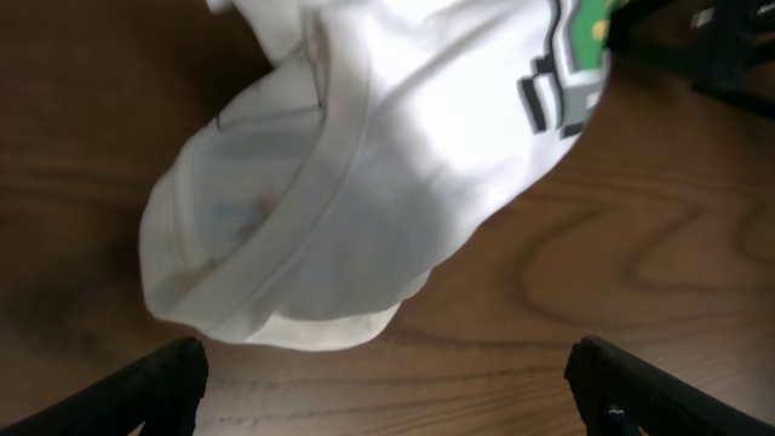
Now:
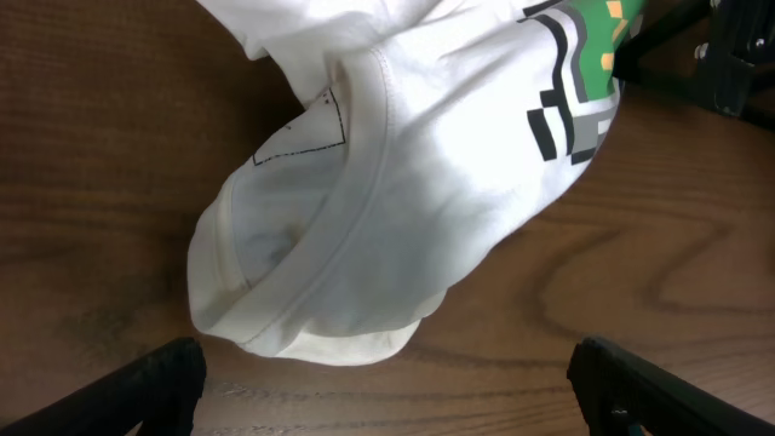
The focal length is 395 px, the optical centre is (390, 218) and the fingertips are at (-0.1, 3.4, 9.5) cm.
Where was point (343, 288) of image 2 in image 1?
[320, 268]
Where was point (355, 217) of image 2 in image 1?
[333, 189]
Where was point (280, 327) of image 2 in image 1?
[248, 311]
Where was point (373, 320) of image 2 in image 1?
[353, 303]
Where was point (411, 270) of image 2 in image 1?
[394, 249]
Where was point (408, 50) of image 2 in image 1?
[392, 6]
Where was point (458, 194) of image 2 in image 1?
[445, 167]
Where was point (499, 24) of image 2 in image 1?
out of view
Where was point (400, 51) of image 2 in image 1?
[383, 8]
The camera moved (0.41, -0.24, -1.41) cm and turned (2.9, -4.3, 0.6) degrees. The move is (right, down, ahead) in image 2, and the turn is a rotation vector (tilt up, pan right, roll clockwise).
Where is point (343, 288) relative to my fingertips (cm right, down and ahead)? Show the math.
Same point in image 1: (320, 268)
Lens distortion: small
With the camera's turn undone = (320, 268) rotated by (-2.9, 4.3, -0.6) degrees = (350, 288)
Parallax in x = 350 - 343 = 7 px, too small to triangulate
Depth by eye: about 14.7 cm
Right of the camera = (x - centre x) * depth / focal length = (343 - 390) * 14.7 / 395 = -1.7 cm
Down from the camera = (y - centre y) * depth / focal length = (288 - 218) * 14.7 / 395 = 2.6 cm
From the fingertips = (right, down, depth) - fingertips = (-1.7, 2.6, 14.7) - (-0.1, 3.4, 9.5) = (-1.6, -0.8, 5.2) cm
Is that point where the fingertips would close? no
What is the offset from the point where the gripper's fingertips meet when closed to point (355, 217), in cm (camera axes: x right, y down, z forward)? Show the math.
Same point in image 1: (333, 189)
Lens distortion: small
With the camera's turn undone = (333, 189) rotated by (-2.9, 4.3, -0.6) degrees = (363, 210)
Parallax in x = 363 - 355 = 8 px, too small to triangulate
Depth by eye: about 15.3 cm
Right of the camera = (x - centre x) * depth / focal length = (355 - 390) * 15.3 / 395 = -1.4 cm
Down from the camera = (y - centre y) * depth / focal length = (217 - 218) * 15.3 / 395 = 0.0 cm
From the fingertips = (right, down, depth) - fingertips = (-1.4, 0.0, 15.3) - (-0.1, 3.4, 9.5) = (-1.3, -3.4, 5.8) cm
Is that point where the fingertips would close? no
